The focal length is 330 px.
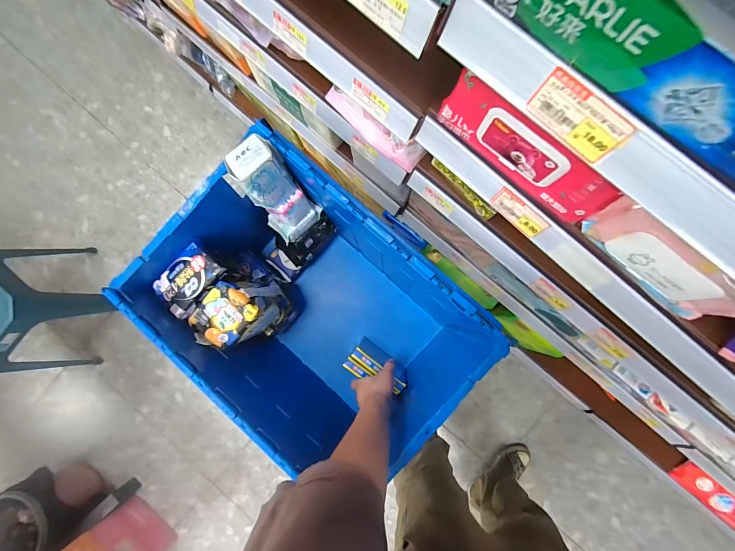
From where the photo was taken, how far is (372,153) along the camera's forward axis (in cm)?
65.9

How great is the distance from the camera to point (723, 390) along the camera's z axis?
0.396 m

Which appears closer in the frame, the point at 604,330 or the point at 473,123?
the point at 473,123

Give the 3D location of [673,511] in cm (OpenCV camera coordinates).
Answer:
(126.1, 97.1, 137.7)

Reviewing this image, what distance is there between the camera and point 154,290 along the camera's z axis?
649mm

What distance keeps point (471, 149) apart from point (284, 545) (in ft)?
1.481

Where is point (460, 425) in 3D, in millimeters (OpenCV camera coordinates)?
(390, 630, 1403)

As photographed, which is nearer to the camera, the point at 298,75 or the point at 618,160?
the point at 618,160

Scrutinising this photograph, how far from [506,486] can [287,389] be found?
96.9 centimetres

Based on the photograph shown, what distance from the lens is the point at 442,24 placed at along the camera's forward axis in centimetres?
26.0

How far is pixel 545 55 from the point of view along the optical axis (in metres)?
0.232

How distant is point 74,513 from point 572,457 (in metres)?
2.023

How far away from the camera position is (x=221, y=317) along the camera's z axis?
64.2 cm

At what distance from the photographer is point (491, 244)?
0.600 metres

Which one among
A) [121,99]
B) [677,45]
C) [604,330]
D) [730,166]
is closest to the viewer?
[677,45]

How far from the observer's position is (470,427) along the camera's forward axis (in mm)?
1398

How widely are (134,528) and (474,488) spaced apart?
136.1cm

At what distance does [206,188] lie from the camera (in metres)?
0.608

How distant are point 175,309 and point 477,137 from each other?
603mm

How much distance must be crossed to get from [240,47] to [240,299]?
529 mm

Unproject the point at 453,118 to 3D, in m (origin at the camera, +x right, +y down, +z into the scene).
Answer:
(0.098, -0.179, 0.382)

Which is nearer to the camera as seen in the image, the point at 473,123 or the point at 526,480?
the point at 473,123

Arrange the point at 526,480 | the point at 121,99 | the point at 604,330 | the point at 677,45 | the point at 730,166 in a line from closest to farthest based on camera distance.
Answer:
the point at 677,45 < the point at 730,166 < the point at 604,330 < the point at 526,480 < the point at 121,99
